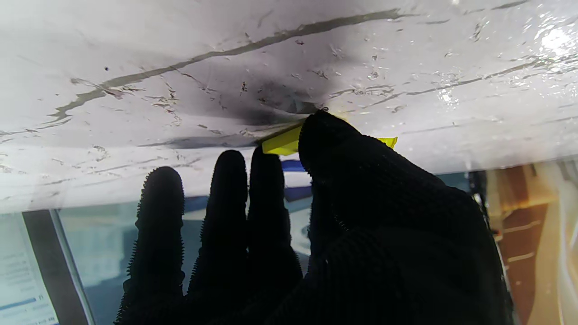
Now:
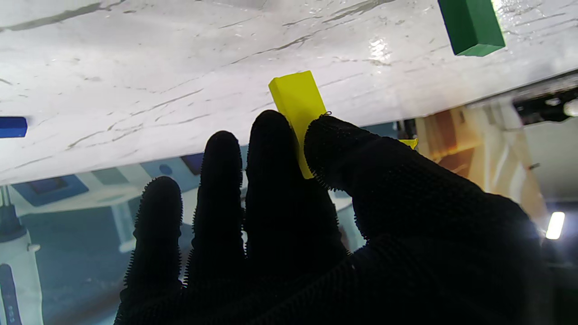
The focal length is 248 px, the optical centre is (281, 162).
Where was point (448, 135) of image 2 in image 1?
[519, 188]
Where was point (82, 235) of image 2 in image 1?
hidden
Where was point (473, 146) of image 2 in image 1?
[547, 202]
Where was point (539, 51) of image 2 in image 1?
out of view
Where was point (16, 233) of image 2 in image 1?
hidden
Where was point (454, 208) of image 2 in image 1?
on the gripper
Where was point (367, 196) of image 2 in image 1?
on the gripper
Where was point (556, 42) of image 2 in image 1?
out of view
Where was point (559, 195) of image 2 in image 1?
out of view
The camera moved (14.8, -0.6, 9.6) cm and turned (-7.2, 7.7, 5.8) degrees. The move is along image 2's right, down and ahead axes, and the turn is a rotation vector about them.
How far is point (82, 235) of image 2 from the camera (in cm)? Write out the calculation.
In image 1: hidden, so can't triangulate
Estimated depth ~ 44.4 cm
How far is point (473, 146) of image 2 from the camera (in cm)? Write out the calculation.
In image 1: (547, 202)
Lens distortion: too large to triangulate
Estimated depth ~ 132.5 cm
